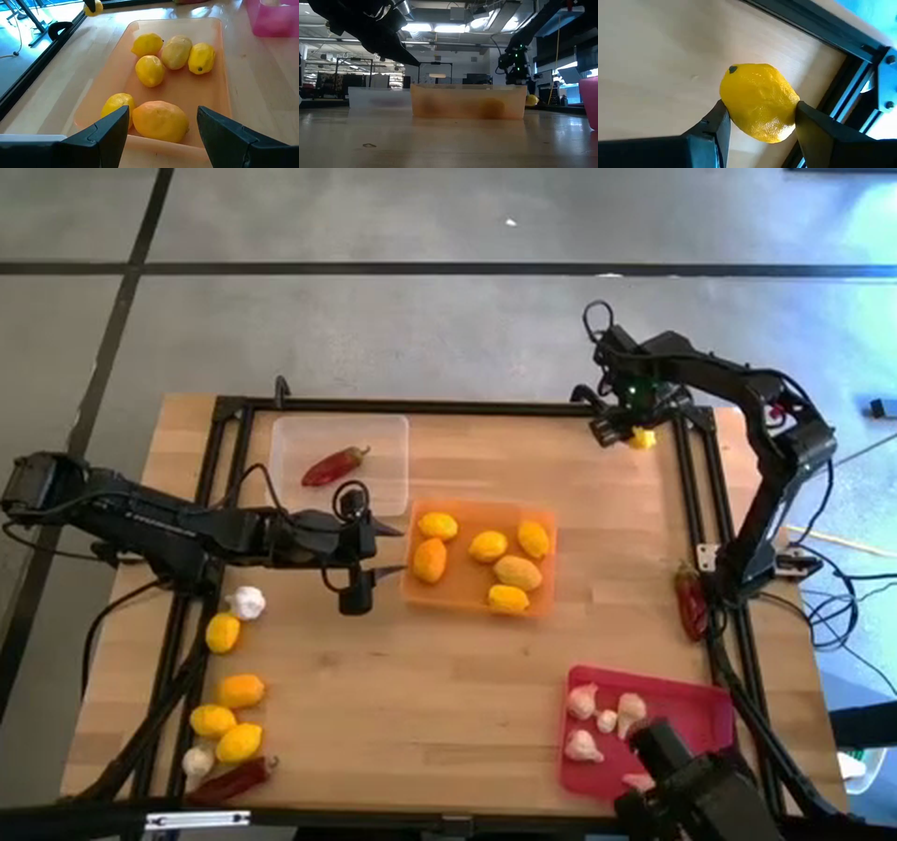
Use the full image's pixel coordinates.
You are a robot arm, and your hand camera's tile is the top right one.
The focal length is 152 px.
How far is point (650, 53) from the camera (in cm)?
12.3
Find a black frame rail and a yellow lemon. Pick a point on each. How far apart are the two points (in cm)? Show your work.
Black frame rail: at (841, 101), depth ≈ 16.0 cm
Yellow lemon: at (758, 101), depth ≈ 8.9 cm
Offset across the image ≈ 9.3 cm
Depth offset = 16.0 - 8.9 = 7.1 cm
Total distance = √(offset across the image² + depth offset²) = √(9.3² + 7.1²) = 11.7 cm
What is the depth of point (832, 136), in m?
0.063
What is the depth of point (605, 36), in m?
0.113
